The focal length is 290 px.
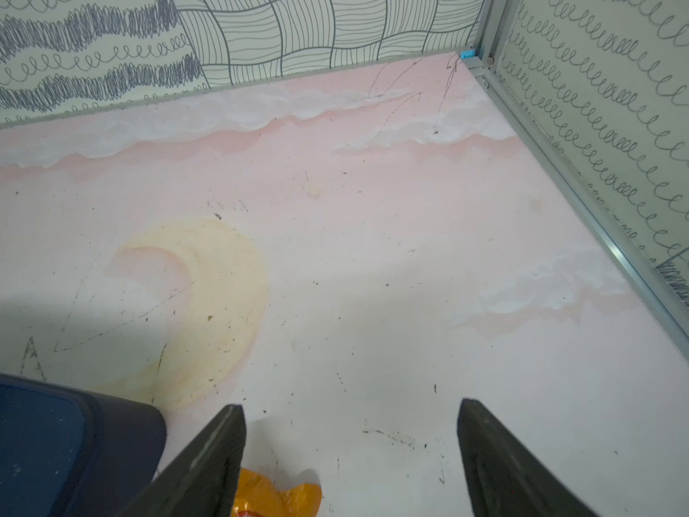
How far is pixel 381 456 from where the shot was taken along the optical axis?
0.569ft

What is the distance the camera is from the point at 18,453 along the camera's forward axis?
132 millimetres

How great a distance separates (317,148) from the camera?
306mm

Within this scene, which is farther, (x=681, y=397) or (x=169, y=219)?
(x=169, y=219)

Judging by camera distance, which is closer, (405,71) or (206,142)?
(206,142)

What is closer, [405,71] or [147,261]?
[147,261]

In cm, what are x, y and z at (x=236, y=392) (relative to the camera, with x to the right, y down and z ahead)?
(-7.1, 8.2, 19.3)

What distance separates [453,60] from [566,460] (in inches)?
16.17

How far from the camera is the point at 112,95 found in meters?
0.38

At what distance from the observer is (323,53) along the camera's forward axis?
1.286 feet

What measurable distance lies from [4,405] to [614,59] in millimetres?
506

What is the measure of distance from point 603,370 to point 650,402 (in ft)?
0.09

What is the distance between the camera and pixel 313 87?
360 mm

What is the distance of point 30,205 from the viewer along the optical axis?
0.28 m

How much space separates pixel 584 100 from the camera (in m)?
0.31

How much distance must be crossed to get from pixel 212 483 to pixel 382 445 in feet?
0.40

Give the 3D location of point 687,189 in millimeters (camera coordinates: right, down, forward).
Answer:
(289, -54, 239)
